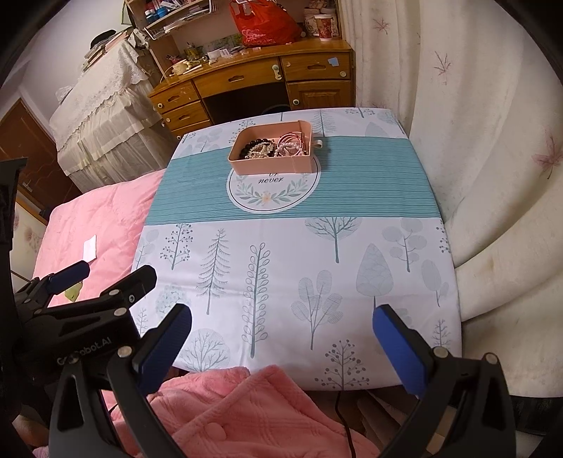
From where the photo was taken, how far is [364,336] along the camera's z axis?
27.7cm

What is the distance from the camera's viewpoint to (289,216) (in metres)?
0.39

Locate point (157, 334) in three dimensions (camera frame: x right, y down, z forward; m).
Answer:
(-0.054, 0.040, 0.076)

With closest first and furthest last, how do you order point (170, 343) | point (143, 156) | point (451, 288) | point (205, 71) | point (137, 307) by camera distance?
point (170, 343) → point (451, 288) → point (137, 307) → point (205, 71) → point (143, 156)

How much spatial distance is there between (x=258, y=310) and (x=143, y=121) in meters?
1.44

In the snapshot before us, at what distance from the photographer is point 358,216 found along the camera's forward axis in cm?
36.1

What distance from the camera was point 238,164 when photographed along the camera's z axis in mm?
427

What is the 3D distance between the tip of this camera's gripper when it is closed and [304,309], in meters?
0.20

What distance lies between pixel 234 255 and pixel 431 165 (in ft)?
1.43

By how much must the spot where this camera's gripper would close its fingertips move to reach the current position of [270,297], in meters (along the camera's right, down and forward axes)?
(-0.019, 0.049, 0.202)

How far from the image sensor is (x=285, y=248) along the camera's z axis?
1.189 ft

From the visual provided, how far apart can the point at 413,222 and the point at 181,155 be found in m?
0.62

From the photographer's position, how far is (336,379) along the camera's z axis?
0.846 feet

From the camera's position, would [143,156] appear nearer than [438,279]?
No

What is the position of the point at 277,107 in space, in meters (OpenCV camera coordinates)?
(-0.033, -0.963, 1.328)

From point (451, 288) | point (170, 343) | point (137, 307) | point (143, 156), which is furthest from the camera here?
point (143, 156)

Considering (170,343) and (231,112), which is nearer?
(170,343)

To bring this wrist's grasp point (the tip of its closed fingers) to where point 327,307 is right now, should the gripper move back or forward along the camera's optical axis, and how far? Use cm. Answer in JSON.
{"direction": "forward", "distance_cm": 17.9}

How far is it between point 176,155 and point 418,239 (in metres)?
0.66

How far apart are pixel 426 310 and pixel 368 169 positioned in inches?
11.50

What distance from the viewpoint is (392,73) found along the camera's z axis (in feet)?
1.46

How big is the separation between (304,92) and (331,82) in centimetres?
15.8

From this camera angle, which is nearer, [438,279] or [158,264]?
[438,279]

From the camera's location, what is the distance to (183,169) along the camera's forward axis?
523 mm

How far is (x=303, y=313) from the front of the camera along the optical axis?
31.1 cm

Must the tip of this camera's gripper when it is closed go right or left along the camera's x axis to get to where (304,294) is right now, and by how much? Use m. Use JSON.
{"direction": "right", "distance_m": 0.033}

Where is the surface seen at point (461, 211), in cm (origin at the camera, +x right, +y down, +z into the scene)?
(29.6, -5.1, 26.3)
